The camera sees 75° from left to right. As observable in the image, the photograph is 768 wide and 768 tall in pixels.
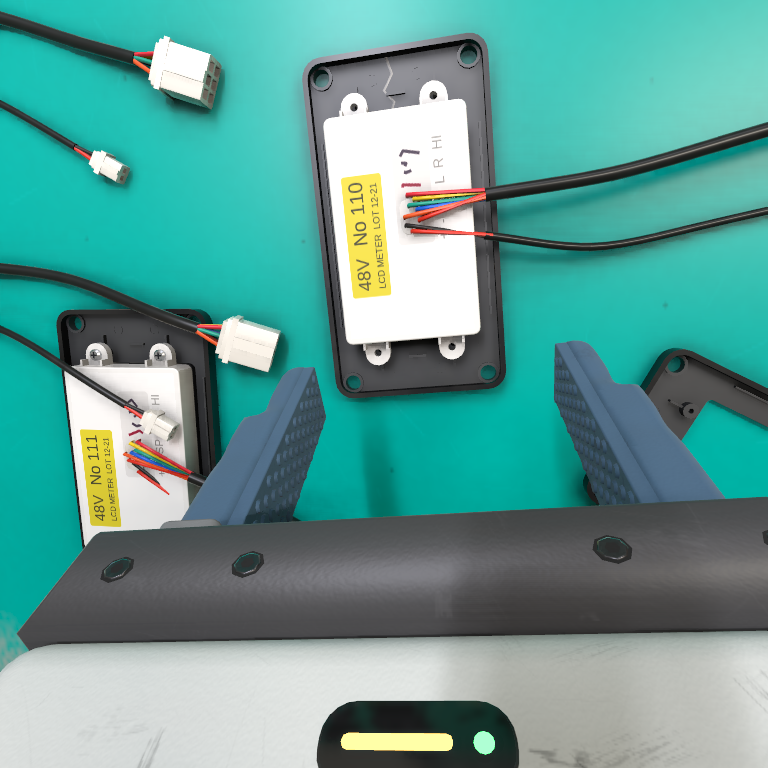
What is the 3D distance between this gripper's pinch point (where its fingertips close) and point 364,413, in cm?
8.5

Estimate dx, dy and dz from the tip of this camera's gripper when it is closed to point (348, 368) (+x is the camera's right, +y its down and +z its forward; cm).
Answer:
(-3.3, -0.7, 7.4)

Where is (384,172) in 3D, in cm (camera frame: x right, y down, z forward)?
(0.0, -8.6, 20.5)

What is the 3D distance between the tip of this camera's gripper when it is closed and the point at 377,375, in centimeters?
7.5

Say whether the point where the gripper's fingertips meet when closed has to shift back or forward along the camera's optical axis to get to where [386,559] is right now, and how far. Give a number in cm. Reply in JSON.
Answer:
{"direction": "back", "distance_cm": 9.3}

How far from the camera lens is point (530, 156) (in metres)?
0.21

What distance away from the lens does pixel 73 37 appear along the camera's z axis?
0.22 meters

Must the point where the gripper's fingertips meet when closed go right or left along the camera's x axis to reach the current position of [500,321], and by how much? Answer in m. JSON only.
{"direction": "right", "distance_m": 0.035}

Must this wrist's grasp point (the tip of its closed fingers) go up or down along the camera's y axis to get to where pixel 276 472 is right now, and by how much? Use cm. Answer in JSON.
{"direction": "down", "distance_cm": 2.2}

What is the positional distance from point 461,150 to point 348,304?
0.251 feet

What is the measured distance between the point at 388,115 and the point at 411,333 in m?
0.09

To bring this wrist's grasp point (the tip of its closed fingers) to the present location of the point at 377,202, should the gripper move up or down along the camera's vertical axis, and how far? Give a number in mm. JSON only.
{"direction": "up", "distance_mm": 74}

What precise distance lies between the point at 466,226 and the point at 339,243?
2.09 inches

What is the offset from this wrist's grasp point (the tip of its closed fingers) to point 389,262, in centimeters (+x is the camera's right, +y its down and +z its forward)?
(-1.4, -5.0, 4.8)

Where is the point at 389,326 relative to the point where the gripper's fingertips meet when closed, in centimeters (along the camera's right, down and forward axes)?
(-1.4, -2.4, 5.3)

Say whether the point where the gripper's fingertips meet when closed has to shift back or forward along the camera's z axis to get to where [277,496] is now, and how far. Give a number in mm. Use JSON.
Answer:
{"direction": "back", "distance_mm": 44}

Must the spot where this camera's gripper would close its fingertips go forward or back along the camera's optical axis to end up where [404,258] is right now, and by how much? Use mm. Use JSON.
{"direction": "forward", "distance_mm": 47}

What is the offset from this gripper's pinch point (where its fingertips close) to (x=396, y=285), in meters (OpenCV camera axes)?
(-0.011, -0.041, 0.049)

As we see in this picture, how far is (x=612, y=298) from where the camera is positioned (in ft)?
0.72

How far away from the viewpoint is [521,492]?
0.24 metres
